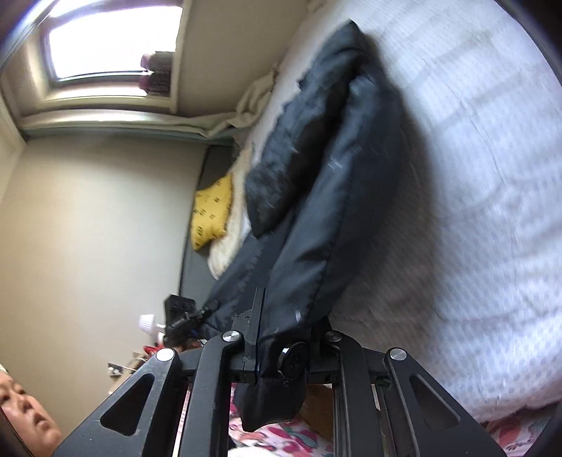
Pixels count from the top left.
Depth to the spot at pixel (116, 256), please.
Approx. 104.2 centimetres.
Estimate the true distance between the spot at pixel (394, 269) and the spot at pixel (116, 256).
Approx. 138.5 centimetres.
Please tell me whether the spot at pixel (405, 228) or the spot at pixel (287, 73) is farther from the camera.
The spot at pixel (287, 73).
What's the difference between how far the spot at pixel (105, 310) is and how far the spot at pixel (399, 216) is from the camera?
Approx. 78.5 centimetres.
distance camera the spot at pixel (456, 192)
Approx. 10.7 centimetres.
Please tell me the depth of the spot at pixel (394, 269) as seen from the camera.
Approx. 16.0 centimetres.
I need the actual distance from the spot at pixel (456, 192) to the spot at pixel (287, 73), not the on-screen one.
Approx. 79.7 centimetres.
